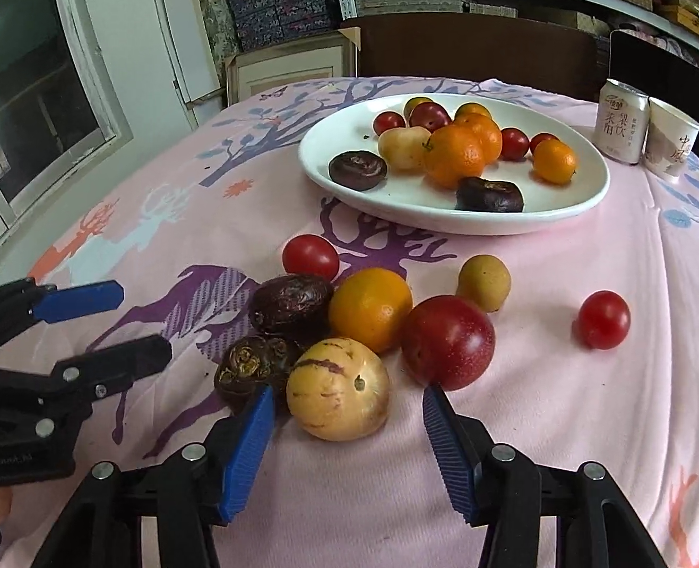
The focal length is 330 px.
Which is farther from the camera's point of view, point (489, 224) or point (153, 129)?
point (153, 129)

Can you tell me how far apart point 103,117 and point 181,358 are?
136.5cm

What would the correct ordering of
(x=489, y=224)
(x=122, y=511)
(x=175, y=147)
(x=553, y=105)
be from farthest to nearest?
(x=175, y=147) → (x=553, y=105) → (x=489, y=224) → (x=122, y=511)

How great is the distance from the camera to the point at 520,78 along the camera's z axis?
31.46 inches

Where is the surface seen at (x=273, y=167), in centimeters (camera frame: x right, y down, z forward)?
(-7.5, -11.6, 30.3)

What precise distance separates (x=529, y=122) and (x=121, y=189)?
0.511 metres

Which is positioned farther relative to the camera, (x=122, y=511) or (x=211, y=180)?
(x=211, y=180)

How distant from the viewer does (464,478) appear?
68 mm

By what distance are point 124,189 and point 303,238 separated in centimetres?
35.7

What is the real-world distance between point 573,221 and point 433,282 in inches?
4.99

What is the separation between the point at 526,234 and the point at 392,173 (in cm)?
11.3

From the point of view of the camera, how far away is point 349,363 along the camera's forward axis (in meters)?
0.112

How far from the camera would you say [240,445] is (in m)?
0.079

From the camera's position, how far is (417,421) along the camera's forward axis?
0.124m

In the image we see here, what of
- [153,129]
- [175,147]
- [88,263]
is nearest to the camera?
[88,263]

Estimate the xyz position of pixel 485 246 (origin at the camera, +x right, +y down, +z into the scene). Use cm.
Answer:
(8.2, -2.3, 18.5)

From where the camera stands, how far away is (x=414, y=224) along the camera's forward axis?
182 mm

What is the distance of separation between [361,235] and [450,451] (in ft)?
0.495

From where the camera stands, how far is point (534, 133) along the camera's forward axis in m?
0.266

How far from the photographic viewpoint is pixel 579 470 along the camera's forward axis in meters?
0.060

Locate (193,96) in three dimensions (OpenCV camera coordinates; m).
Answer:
(-0.690, -0.851, 1.168)

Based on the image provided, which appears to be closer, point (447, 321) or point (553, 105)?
point (447, 321)

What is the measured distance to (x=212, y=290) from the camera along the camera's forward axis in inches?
7.84
